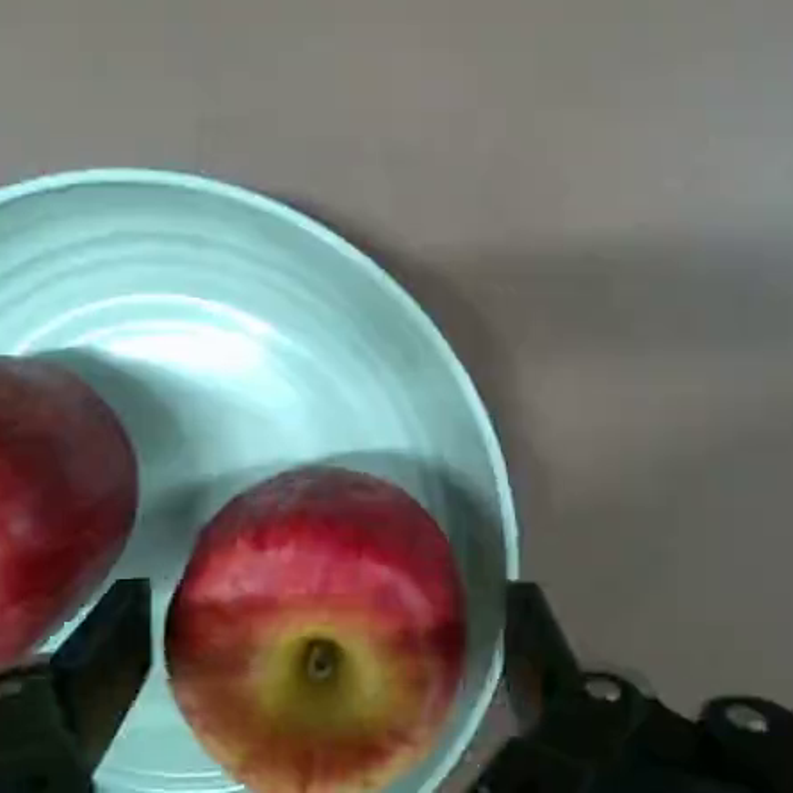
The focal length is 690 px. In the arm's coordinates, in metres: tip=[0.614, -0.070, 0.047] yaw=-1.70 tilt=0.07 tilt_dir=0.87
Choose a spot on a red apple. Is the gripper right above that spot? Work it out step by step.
Red apple: at (318, 624)
Going straight down, the gripper lands at: (330, 599)
Gap right in the picture ~ 0.000 m
Gap up in the picture ~ 0.002 m
Picture right, in the arm's axes = (cos(yaw), sin(yaw)) = (cos(-1.70), sin(-1.70)) = (-0.129, -0.992)
Picture up, in the arm's axes = (-sin(yaw), cos(yaw)) = (0.992, -0.129)
Move = gap right * picture right + gap up * picture up = 0.000 * (-0.129, -0.992) + 0.002 * (0.992, -0.129) = (0.002, 0.000) m
New position = tip + move = (0.614, -0.070) + (0.002, 0.000) = (0.616, -0.070) m
Length of the move = sqrt(0.002**2 + 0.000**2) = 0.002 m
Lined up (within 0.02 m)? 0.002 < 0.02, so yes
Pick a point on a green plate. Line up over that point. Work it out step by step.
Green plate: at (253, 348)
Going straight down, the gripper lands at: (330, 599)
Gap right in the picture ~ -0.025 m
Gap up in the picture ~ 0.055 m
Picture right, in the arm's axes = (cos(yaw), sin(yaw)) = (cos(-1.70), sin(-1.70)) = (-0.129, -0.992)
Picture up, in the arm's axes = (-sin(yaw), cos(yaw)) = (0.992, -0.129)
Move = gap right * picture right + gap up * picture up = -0.025 * (-0.129, -0.992) + 0.055 * (0.992, -0.129) = (0.058, 0.018) m
New position = tip + move = (0.614, -0.070) + (0.058, 0.018) = (0.672, -0.052) m
Length of the move = sqrt(0.058**2 + 0.018**2) = 0.061 m
Already lined up (within 0.02 m)? 0.061 >= 0.02, so no
